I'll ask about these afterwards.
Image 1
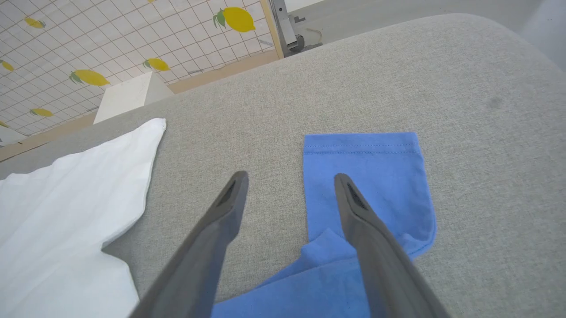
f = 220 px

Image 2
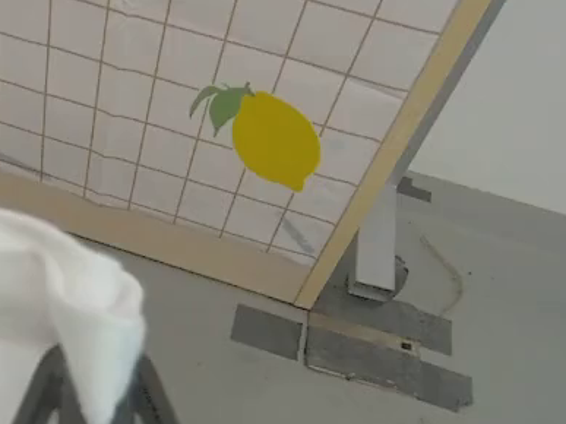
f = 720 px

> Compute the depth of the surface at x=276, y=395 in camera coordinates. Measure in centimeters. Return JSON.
{"estimate_cm": 73.2}
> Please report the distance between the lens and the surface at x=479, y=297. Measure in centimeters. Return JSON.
{"estimate_cm": 89.9}
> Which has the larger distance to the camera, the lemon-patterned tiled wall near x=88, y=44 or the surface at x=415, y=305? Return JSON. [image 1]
{"estimate": "lemon-patterned tiled wall near x=88, y=44"}
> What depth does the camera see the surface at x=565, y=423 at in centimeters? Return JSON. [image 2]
{"estimate_cm": 80.9}
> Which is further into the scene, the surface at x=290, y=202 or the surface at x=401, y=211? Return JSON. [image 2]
{"estimate": "surface at x=401, y=211"}
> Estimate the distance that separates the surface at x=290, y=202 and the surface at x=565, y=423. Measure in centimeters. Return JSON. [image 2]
{"estimate_cm": 36.5}
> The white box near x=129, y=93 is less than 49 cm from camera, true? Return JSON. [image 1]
{"estimate": false}
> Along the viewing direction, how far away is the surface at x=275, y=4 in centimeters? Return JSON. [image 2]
{"estimate_cm": 58.2}
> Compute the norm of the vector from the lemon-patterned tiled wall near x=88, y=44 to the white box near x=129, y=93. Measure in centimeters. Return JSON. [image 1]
{"estimate_cm": 18.4}
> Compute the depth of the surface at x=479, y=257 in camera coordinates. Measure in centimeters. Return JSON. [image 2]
{"estimate_cm": 94.2}
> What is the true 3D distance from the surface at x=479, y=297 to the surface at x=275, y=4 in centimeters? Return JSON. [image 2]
{"estimate_cm": 46.3}
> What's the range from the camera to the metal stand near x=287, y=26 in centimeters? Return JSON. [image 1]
{"estimate_cm": 82.8}
